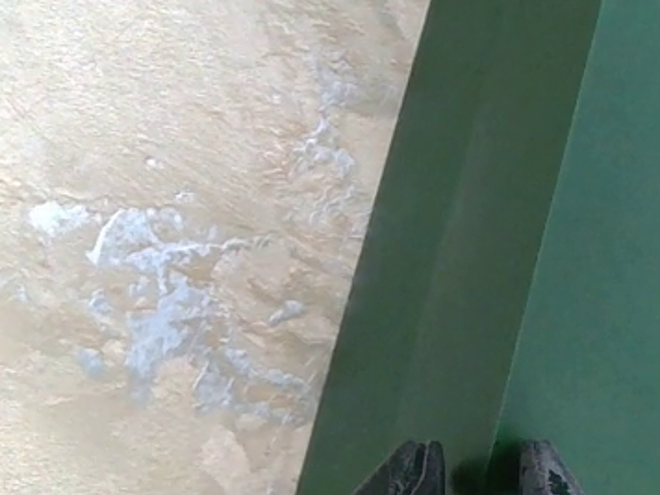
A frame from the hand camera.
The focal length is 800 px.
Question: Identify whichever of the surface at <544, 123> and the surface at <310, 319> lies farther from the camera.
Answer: surface at <310, 319>

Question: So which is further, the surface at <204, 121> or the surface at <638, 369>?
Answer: surface at <204, 121>

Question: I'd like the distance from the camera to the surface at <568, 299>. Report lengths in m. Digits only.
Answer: 0.149

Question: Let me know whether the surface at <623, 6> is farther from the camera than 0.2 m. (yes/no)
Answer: No.

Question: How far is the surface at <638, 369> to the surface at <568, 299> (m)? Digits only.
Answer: 0.022

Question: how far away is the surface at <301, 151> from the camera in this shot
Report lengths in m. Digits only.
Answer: 0.210

